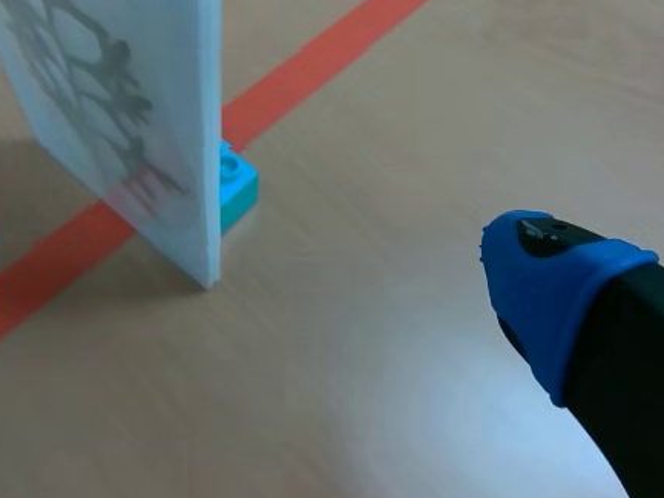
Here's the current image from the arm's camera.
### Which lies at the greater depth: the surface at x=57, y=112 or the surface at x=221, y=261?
the surface at x=221, y=261

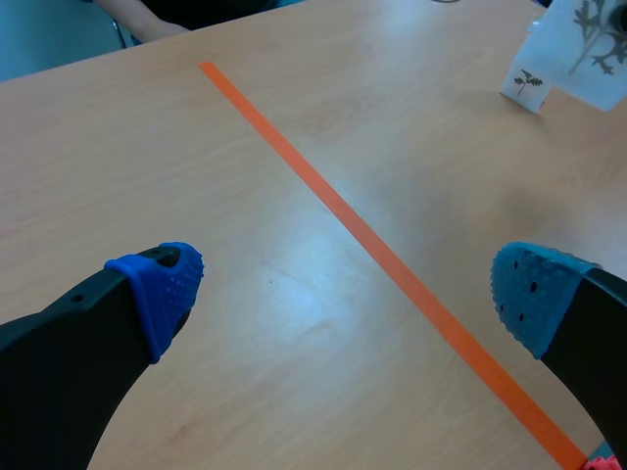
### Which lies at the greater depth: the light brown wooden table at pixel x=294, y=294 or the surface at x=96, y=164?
the surface at x=96, y=164

